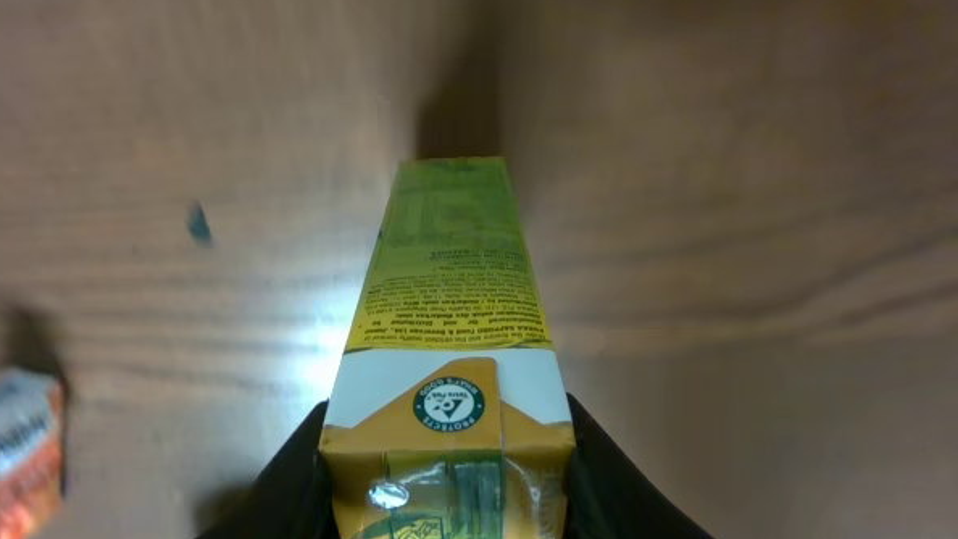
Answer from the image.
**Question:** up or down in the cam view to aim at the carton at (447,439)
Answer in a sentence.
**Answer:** In the wrist camera image, pointing straight at the carton at (447,439) requires the gripper to move up.

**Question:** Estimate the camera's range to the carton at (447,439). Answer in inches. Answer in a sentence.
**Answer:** The z-distance from the camera to the carton at (447,439) is 2.9in.

